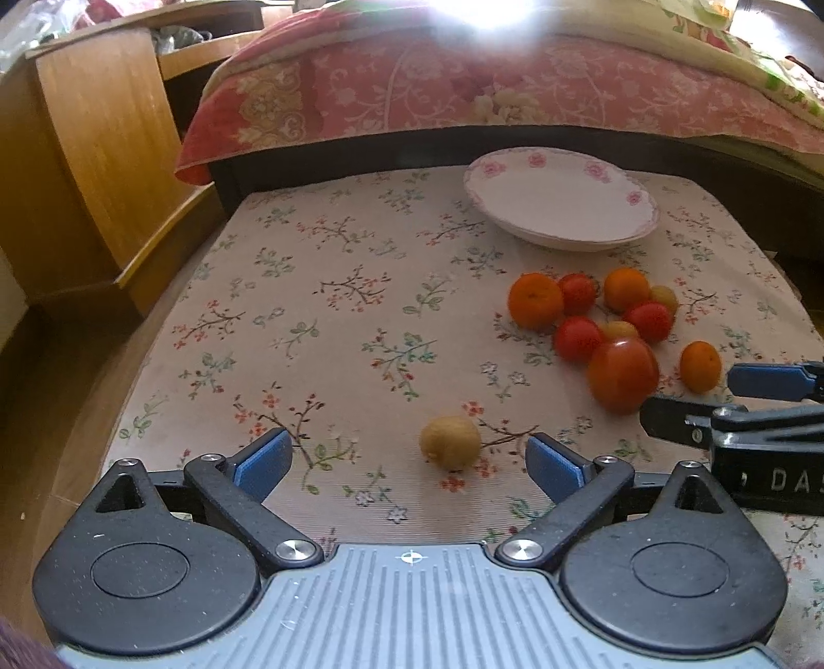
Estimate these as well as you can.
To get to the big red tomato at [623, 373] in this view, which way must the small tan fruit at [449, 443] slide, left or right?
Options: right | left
right
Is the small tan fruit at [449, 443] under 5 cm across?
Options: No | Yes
Yes
